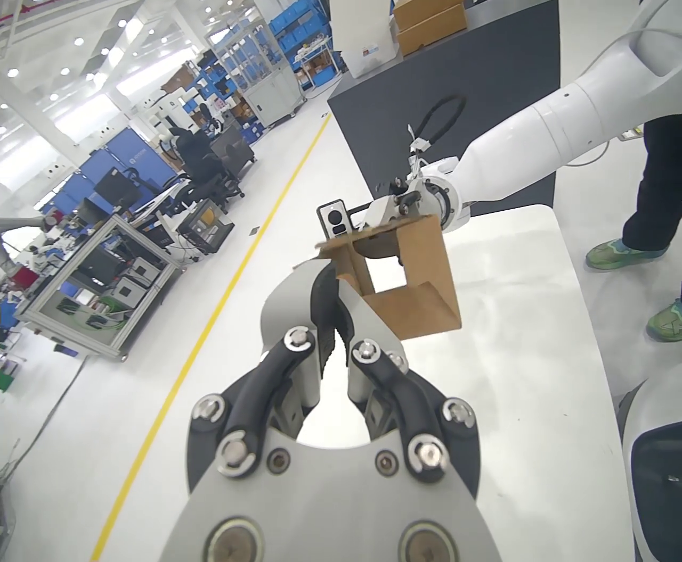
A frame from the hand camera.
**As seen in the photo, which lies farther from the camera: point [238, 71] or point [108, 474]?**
Point [238, 71].

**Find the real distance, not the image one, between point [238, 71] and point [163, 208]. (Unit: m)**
3.77 m.

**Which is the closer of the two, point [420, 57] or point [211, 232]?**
Point [420, 57].

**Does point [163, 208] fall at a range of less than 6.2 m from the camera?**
Yep.

